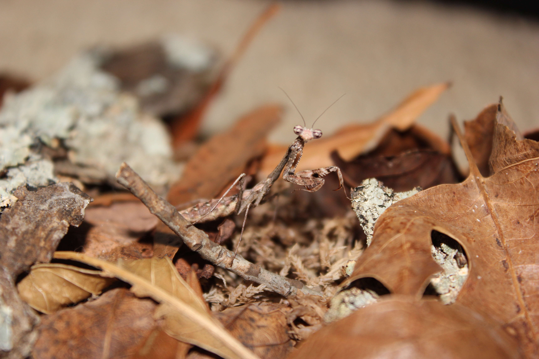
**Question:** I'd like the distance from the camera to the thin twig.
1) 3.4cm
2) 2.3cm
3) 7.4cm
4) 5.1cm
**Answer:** 3

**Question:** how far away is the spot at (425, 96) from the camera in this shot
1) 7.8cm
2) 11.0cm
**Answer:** 2

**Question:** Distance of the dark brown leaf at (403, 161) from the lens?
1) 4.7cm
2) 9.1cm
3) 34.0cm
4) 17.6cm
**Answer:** 2

